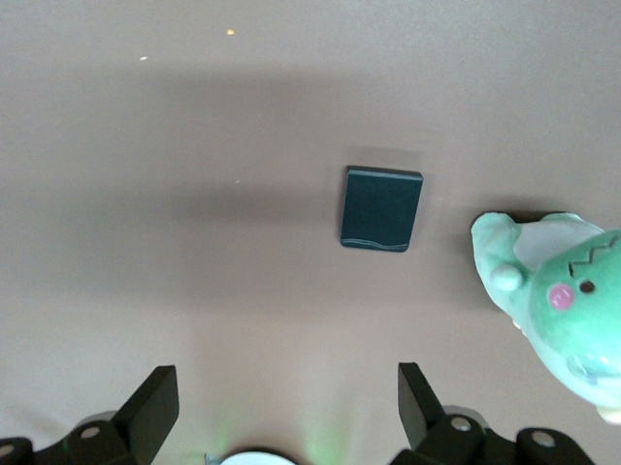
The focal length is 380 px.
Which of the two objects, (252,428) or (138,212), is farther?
(252,428)

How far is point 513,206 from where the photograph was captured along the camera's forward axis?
1.204 ft

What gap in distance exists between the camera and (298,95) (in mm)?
336

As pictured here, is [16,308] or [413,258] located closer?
[413,258]

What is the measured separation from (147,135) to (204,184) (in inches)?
2.79

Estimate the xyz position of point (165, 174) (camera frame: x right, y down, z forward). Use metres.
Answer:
(-0.150, -0.060, 0.380)

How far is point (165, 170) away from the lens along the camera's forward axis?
378 mm

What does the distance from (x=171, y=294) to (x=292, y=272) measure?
152 millimetres

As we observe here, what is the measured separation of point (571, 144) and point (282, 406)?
0.46m

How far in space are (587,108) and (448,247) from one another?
0.17m

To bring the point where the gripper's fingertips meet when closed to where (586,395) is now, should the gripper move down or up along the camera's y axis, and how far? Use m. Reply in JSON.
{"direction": "down", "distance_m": 0.053}

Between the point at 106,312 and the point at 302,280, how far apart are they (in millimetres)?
256

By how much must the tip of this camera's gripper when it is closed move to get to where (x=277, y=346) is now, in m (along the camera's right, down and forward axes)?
(-0.034, 0.082, 0.309)

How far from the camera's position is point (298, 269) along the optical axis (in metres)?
0.42

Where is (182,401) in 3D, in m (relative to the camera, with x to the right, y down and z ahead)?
(-0.186, 0.241, 0.534)

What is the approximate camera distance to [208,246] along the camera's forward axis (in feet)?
1.36

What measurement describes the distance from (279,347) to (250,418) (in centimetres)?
14.9

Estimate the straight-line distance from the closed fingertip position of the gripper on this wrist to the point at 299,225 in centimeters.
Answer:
24.1

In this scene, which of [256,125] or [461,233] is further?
[461,233]

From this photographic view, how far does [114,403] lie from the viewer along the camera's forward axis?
0.55 m

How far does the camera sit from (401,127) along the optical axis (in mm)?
342

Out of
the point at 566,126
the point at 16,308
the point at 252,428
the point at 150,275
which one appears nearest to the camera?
the point at 566,126

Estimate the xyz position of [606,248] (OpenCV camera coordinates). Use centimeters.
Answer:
(18.9, 0.9, 23.9)

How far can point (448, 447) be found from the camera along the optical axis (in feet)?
0.31

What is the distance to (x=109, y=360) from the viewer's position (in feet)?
1.67

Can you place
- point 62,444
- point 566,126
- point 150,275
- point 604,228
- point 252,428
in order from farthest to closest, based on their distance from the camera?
point 252,428 > point 150,275 > point 604,228 > point 566,126 > point 62,444

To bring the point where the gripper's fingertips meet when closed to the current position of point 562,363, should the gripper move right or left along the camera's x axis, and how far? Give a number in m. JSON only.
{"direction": "right", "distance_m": 0.182}
